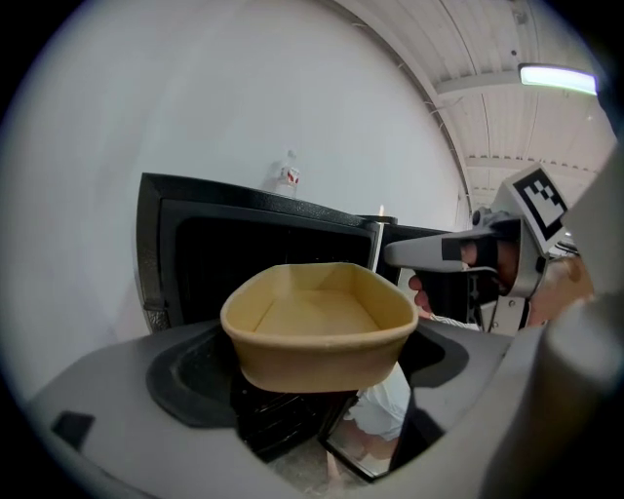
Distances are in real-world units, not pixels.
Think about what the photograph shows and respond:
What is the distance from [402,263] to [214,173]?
20.51 inches

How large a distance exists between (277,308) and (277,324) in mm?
21

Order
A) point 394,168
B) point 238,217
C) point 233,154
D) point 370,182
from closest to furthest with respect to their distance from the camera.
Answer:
1. point 238,217
2. point 233,154
3. point 370,182
4. point 394,168

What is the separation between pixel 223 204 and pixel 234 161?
403 millimetres

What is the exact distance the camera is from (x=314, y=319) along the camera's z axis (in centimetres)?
13.7

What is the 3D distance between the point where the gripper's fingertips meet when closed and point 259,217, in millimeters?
111

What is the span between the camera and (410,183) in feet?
3.347

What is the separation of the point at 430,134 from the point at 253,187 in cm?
204.3

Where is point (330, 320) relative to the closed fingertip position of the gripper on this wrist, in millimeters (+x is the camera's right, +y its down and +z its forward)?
(8, 17, 25)

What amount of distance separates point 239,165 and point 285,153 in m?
0.174

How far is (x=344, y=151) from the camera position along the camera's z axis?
61.9 centimetres

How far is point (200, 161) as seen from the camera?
339mm

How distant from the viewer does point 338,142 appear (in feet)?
1.942

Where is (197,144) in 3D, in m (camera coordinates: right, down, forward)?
(-0.347, -0.309, 0.317)

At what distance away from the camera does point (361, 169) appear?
69.6cm

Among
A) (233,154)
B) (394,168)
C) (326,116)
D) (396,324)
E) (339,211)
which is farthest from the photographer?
(394,168)

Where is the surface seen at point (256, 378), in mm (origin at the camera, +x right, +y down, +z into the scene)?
(-35, 80, 69)

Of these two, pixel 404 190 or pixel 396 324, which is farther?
pixel 404 190

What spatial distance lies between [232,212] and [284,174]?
14.78 inches

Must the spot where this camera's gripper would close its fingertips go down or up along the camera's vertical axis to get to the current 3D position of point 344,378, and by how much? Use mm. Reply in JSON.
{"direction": "down", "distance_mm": 21}

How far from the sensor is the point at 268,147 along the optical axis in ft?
1.462

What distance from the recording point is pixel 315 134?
526mm

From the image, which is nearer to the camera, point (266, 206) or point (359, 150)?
point (266, 206)

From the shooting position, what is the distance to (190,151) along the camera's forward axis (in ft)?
1.023

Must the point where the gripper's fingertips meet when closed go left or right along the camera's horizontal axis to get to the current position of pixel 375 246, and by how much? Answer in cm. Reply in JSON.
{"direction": "right", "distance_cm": 12.9}

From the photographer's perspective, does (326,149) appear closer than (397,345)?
No

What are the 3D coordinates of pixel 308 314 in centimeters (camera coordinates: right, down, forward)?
(-0.5, 6.8, 14.3)
